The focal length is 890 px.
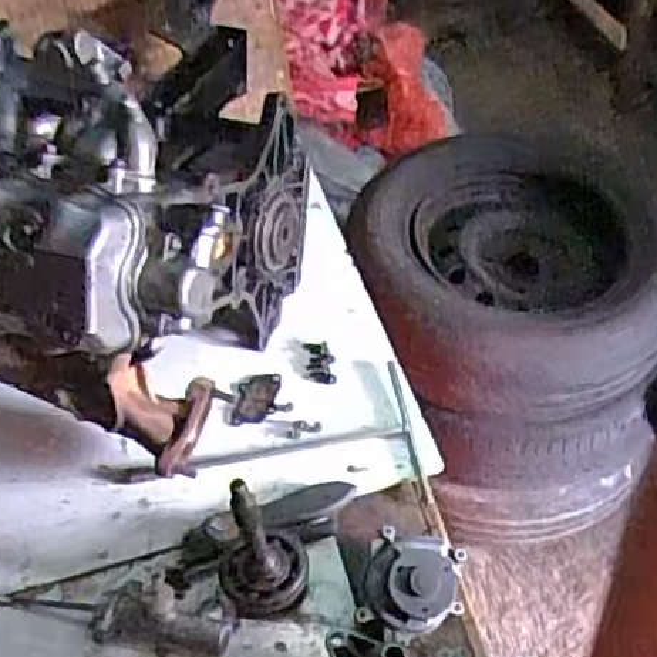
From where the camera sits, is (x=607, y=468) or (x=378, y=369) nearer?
(x=378, y=369)

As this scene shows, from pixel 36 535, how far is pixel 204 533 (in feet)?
0.59

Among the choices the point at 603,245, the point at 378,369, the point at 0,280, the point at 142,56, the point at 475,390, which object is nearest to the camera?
the point at 0,280

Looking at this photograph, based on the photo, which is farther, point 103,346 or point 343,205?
point 343,205

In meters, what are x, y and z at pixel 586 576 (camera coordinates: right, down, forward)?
(0.455, 0.436, 1.509)

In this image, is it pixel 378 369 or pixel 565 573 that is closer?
pixel 378 369

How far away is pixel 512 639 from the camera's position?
1442 millimetres

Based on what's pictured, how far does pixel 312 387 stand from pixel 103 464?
0.24 metres

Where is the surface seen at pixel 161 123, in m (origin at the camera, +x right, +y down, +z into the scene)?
(-0.171, -0.209, 0.972)

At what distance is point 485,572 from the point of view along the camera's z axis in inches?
59.97

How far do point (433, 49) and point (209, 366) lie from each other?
4.904 feet

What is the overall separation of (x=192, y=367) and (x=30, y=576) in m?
0.28

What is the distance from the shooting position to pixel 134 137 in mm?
812

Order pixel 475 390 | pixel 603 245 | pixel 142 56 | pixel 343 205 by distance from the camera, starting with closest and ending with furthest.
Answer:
pixel 142 56 < pixel 475 390 < pixel 603 245 < pixel 343 205

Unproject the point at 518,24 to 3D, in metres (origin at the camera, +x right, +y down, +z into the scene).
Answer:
(0.515, -0.809, 2.480)

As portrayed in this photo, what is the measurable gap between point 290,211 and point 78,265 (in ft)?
1.07

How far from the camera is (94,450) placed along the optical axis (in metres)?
0.98

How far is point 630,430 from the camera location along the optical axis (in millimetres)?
1302

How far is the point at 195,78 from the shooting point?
115.6 cm

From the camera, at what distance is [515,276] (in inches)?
55.63

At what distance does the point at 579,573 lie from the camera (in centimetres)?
151.1

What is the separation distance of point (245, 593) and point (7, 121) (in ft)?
1.60

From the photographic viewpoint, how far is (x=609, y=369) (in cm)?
122.8
